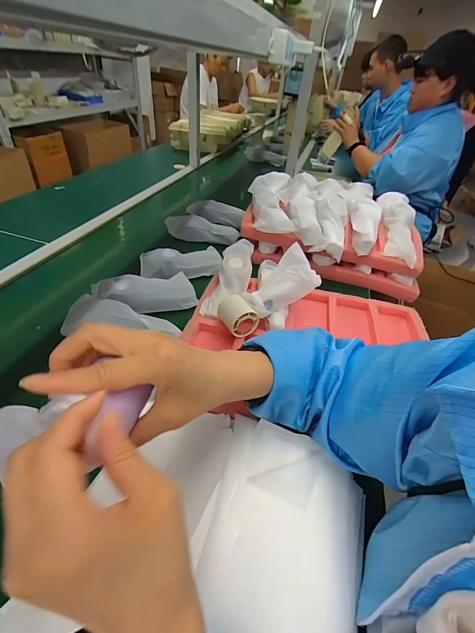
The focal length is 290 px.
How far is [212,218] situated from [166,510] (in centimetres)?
78.8

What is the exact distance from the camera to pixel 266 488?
0.310 meters

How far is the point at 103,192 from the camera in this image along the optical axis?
4.110ft

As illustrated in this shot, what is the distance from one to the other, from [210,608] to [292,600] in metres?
0.070

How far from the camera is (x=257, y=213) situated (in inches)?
27.93

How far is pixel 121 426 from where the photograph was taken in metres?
0.179

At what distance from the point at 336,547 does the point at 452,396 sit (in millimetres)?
211

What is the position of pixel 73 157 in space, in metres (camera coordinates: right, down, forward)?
(-1.241, -1.202, 2.198)

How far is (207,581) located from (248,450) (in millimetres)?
118

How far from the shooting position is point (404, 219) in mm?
666

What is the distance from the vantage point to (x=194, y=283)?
2.178ft

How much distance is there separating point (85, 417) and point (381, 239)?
715 mm

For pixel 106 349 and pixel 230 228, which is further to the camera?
pixel 230 228

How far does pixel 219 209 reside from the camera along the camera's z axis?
2.733 feet

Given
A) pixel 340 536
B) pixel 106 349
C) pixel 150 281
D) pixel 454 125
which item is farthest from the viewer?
pixel 454 125

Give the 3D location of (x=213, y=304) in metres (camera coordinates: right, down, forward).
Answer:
(-0.043, -0.023, 0.530)

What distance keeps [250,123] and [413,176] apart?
1129 mm

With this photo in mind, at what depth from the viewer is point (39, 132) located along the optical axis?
6.253 feet

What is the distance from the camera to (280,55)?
54.4cm

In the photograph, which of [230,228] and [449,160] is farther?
[449,160]

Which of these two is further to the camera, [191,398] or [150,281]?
[150,281]

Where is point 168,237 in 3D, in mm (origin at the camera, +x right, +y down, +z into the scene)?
(-185, -212, 774)

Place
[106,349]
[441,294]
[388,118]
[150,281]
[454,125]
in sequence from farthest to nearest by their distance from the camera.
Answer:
[388,118] → [441,294] → [454,125] → [150,281] → [106,349]
